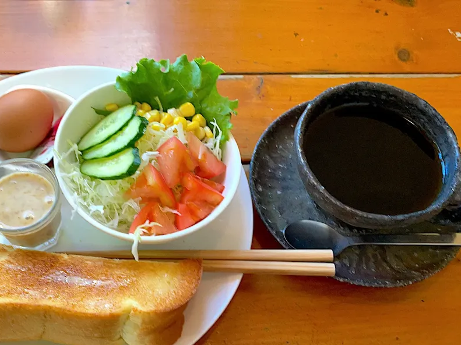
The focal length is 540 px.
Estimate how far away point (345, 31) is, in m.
0.388
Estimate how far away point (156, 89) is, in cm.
31.0
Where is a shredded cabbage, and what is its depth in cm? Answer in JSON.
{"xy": [114, 191], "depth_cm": 28.6}
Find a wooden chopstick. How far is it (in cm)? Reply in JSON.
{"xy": [240, 259], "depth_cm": 28.1}
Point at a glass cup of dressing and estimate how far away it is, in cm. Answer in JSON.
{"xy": [21, 202], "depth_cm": 29.2}
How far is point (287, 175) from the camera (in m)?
0.305
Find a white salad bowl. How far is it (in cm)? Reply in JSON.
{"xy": [90, 118], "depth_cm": 30.4}
